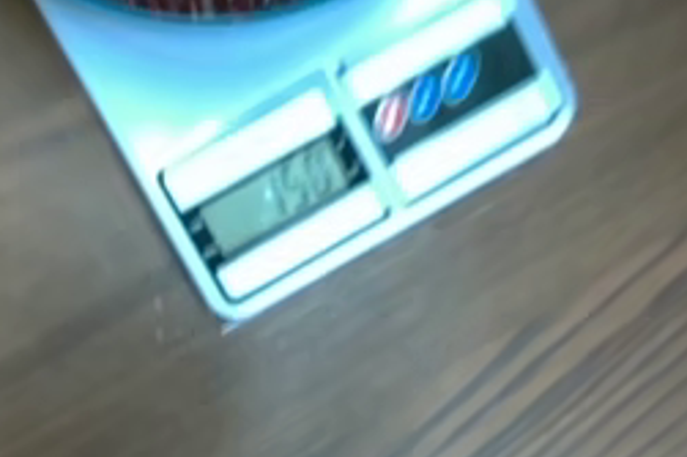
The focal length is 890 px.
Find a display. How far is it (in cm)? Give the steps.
Location: (307, 176)
Endpoints: (208, 234), (344, 157)
Size in pixels = sqrt((344 - 208)**2 + (234 - 157)**2) = 156 px
True size ~ 5.6 cm
Depth = focal length * true size / size in pixels = 890 * 5.6 / 156 = 31.9 cm
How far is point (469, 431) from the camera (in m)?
0.344
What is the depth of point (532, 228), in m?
0.344
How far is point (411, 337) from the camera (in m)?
0.342
